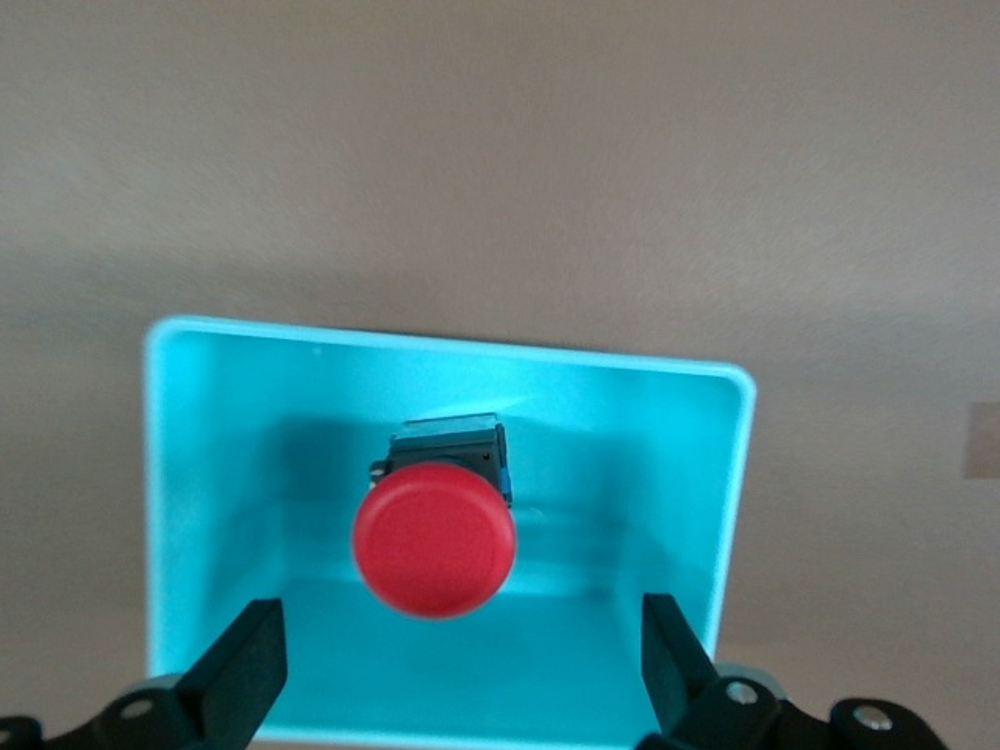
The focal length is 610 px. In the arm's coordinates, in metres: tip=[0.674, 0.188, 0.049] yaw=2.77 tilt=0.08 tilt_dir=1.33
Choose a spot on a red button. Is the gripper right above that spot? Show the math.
Red button: pixel (433, 539)
Where the gripper would land: (475, 522)
Error right in the picture: about -0.006 m
Error up in the picture: about 0.029 m (measured in the arm's xy plane; from this camera angle, the point appears below the landing spot)
Picture right, in the arm's axes = (cos(yaw), sin(yaw)) = (cos(2.77), sin(2.77)) = (-0.932, 0.363)
Picture up, in the arm's axes = (-sin(yaw), cos(yaw)) = (-0.363, -0.932)
Move = error right * picture right + error up * picture up = -0.006 * (-0.932, 0.363) + 0.029 * (-0.363, -0.932) = (-0.005, -0.029) m
Goal = tip + move = (0.674, 0.188) + (-0.005, -0.029) = (0.669, 0.159) m
Distance to move = sqrt((-0.005)^2 + (-0.029)^2) = 0.029 m
Lined up (within 0.02 m)? 0.029 >= 0.02, so no
